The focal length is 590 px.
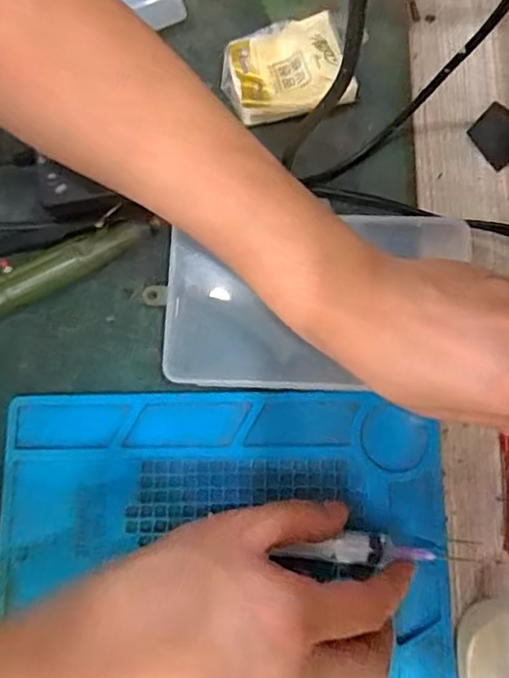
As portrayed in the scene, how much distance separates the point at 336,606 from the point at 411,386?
104mm

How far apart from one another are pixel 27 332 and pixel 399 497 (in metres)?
0.24

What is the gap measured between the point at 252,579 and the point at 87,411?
0.465 ft

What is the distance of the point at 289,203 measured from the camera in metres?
0.25

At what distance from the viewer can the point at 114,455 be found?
1.176 feet

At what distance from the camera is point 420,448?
34.6cm

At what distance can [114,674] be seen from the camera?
273 mm

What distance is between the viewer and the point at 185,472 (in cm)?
35.5

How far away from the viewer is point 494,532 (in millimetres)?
343

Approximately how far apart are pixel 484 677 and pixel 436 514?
0.08 metres

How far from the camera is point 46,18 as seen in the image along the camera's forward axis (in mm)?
212

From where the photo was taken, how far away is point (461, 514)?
13.60 inches

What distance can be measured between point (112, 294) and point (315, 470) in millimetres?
160

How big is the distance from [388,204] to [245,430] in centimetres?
15.8

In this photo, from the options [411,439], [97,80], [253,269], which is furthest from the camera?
[411,439]

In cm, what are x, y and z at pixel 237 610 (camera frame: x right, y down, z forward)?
(-0.6, 11.4, 27.2)

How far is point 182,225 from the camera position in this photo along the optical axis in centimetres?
26.0

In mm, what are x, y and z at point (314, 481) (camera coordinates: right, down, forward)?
(35, 79, 349)

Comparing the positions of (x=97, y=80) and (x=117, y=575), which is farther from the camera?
(x=117, y=575)

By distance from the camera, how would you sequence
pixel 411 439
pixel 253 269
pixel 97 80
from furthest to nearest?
pixel 411 439 > pixel 253 269 > pixel 97 80

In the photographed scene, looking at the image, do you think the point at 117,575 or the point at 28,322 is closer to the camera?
the point at 117,575

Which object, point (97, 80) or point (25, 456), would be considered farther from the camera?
point (25, 456)

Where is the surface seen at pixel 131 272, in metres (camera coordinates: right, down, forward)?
(-0.076, -0.042, 0.367)
